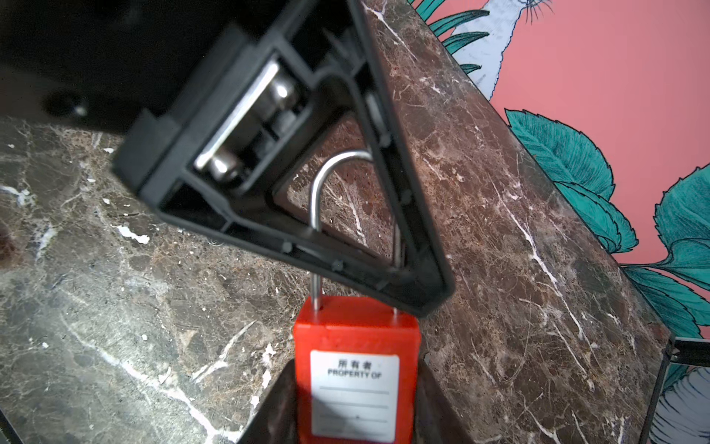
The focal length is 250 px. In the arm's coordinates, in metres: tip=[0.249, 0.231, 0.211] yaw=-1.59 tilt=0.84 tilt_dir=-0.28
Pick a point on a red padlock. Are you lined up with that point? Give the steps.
Red padlock: at (355, 346)
Spot straight below the gripper: (349, 372)
Gap right in the image ≈ -0.006 m, after correcting for the viewing angle (in raw pixels, the point is right of the landing spot)
Gap up in the image ≈ 0.011 m
Image right, in the arm's axes = (cos(yaw), sin(yaw)) = (cos(-1.59), sin(-1.59)) = (-0.019, -1.000)
Image up, in the arm's axes = (-sin(yaw), cos(yaw)) = (1.000, -0.019)
Move = gap right × image right + gap up × image up = -0.006 × (-0.019, -1.000) + 0.011 × (1.000, -0.019) = (0.011, 0.006) m
Target = tip + move = (0.249, 0.231) + (0.011, 0.006) = (0.260, 0.237) m
Length of the move = √(0.011² + 0.006²) = 0.013 m
Lined up (within 0.02 m)? 0.013 < 0.02, so yes
